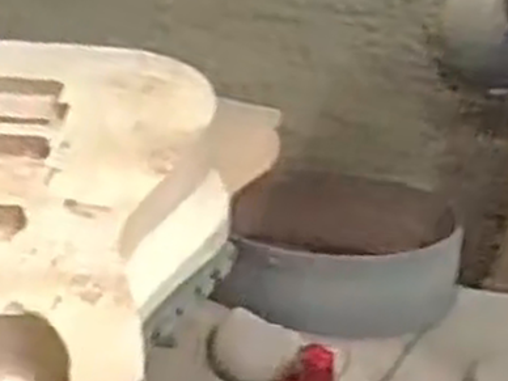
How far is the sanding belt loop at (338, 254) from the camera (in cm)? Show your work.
Opposite edges: (214, 290), (455, 290)
True span ≈ 26.8 cm
Apparent span = 455 - 214 = 241 px
Focal length ≈ 1050 px
Distance from the camera = focal length × true span / apparent span = 1050 × 26.8 / 241 = 116.8 cm
